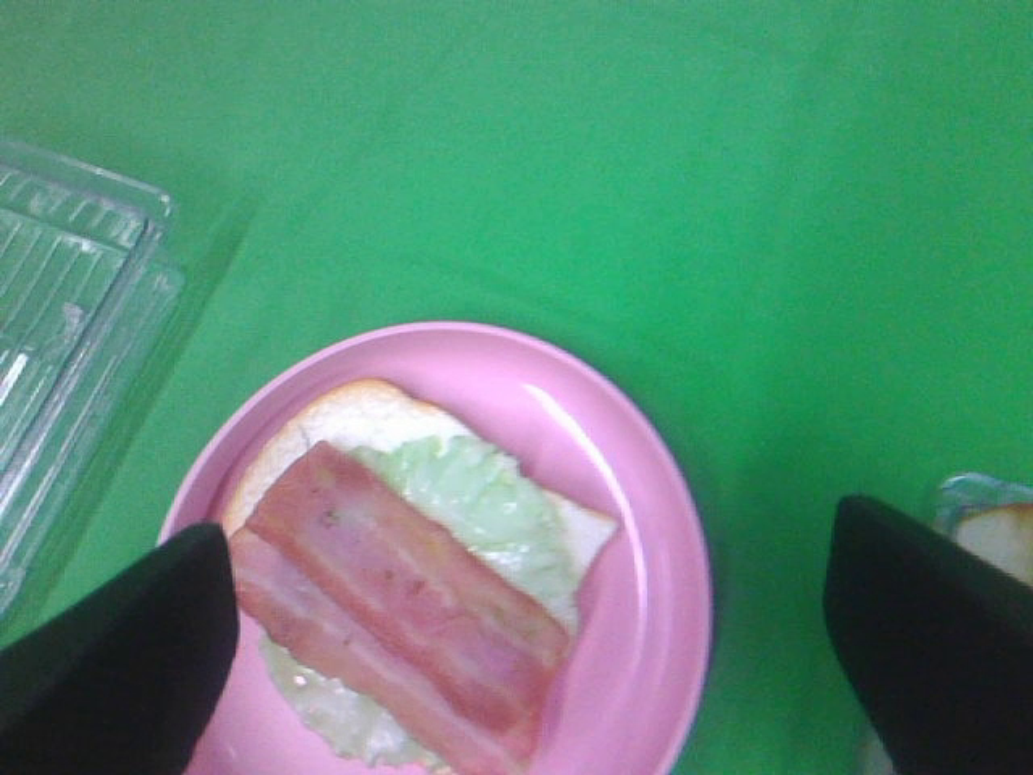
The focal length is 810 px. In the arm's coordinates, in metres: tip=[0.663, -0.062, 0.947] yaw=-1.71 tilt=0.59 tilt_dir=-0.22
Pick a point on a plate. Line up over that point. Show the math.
Plate: pixel (630, 687)
Going straight down, the gripper lands at: (479, 553)
Error right in the image ≈ 0.057 m
Error up in the image ≈ -0.050 m
Image right, in the arm's axes = (cos(yaw), sin(yaw)) = (cos(-1.71), sin(-1.71)) = (-0.139, -0.990)
Image up, in the arm's axes = (-sin(yaw), cos(yaw)) = (0.990, -0.139)
Move = error right × image right + error up × image up = 0.057 × (-0.139, -0.990) + (-0.050) × (0.990, -0.139) = (-0.057, -0.049) m
New position = tip + move = (0.663, -0.062) + (-0.057, -0.049) = (0.606, -0.111) m
Distance to move = √((-0.057)² + (-0.049)²) = 0.075 m
Already lined up (within 0.02 m)? 0.075 ≥ 0.02, so no
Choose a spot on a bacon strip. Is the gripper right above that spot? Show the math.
Bacon strip: pixel (443, 617)
Going straight down, the gripper lands at: (479, 553)
Error right in the image ≈ -0.014 m
Error up in the image ≈ -0.023 m
Image right, in the arm's axes = (cos(yaw), sin(yaw)) = (cos(-1.71), sin(-1.71)) = (-0.139, -0.990)
Image up, in the arm's axes = (-sin(yaw), cos(yaw)) = (0.990, -0.139)
Move = error right × image right + error up × image up = -0.014 × (-0.139, -0.990) + (-0.023) × (0.990, -0.139) = (-0.021, 0.017) m
New position = tip + move = (0.663, -0.062) + (-0.021, 0.017) = (0.642, -0.045) m
Distance to move = √((-0.021)² + 0.017²) = 0.027 m
Lined up (within 0.02 m)? 0.027 ≥ 0.02, so no
